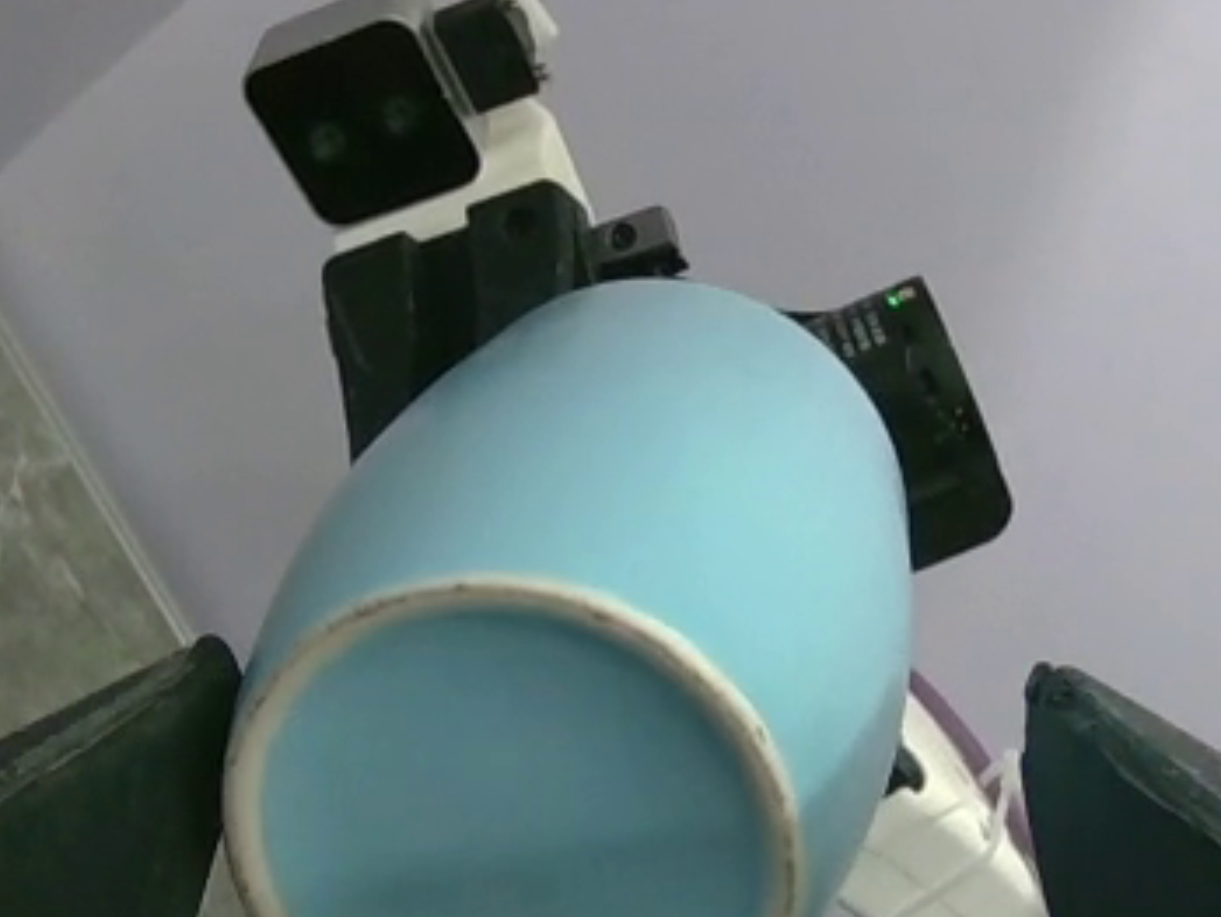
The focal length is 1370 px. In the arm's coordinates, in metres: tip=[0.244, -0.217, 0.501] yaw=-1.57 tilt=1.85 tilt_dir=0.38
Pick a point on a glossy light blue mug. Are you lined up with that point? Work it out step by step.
Glossy light blue mug: pixel (572, 715)
Spot straight below the gripper: (626, 686)
Gap right in the picture ≈ -0.011 m
Gap up in the picture ≈ -0.025 m
Picture right, in the arm's axes = (cos(yaw), sin(yaw)) = (cos(-1.57), sin(-1.57)) = (0.001, -1.000)
Picture up, in the arm's axes = (-sin(yaw), cos(yaw)) = (1.000, 0.001)
Move = gap right · picture right + gap up · picture up = -0.011 · (0.001, -1.000) + (-0.025) · (1.000, 0.001) = (-0.025, 0.011) m
Target = tip + move = (0.244, -0.217) + (-0.025, 0.011) = (0.219, -0.206) m
Distance to move = √((-0.025)² + 0.011²) = 0.027 m
Lined up (within 0.02 m)? 0.027 ≥ 0.02, so no
